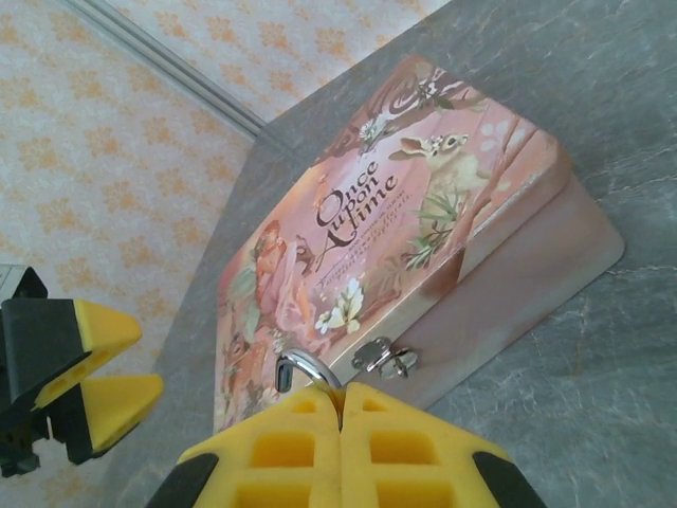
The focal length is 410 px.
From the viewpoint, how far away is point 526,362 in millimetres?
218

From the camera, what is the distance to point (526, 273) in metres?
0.19

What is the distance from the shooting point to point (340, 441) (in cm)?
6.7

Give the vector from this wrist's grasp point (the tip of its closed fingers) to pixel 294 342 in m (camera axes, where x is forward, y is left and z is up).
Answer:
(0.141, 0.028, -0.017)

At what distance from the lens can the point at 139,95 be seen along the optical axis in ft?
2.39

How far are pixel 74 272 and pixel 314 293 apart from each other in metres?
0.56

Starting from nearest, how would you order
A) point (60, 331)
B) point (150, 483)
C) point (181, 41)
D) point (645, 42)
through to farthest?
point (60, 331) < point (645, 42) < point (150, 483) < point (181, 41)

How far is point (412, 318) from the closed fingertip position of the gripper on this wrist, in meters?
0.10

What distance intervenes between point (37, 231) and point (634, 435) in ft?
2.42

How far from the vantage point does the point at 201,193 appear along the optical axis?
78.3cm

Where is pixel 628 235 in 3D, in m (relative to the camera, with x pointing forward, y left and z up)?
(0.209, -0.146, 0.008)

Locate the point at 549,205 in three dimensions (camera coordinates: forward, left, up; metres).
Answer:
(0.172, -0.086, 0.019)

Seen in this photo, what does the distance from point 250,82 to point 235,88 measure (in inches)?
1.88

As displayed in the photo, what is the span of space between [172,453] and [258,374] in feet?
1.00

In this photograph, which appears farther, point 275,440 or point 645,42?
point 645,42

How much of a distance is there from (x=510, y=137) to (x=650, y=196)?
92 mm

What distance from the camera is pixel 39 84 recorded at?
637 millimetres

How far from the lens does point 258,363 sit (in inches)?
9.94

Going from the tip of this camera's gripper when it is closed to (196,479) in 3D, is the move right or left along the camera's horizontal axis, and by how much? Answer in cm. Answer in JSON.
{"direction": "left", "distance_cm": 2.1}

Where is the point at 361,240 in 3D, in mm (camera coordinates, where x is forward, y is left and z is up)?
(231, -10, 5)

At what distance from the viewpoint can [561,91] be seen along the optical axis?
0.29 metres

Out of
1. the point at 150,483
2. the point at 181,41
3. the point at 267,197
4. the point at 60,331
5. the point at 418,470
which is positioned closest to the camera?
the point at 418,470

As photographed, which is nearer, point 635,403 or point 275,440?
point 275,440

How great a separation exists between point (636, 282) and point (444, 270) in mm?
99

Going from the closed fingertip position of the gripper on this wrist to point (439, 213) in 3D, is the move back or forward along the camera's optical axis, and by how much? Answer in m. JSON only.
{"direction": "forward", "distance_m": 0.099}

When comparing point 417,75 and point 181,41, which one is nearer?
point 417,75

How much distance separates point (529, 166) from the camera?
0.544 feet
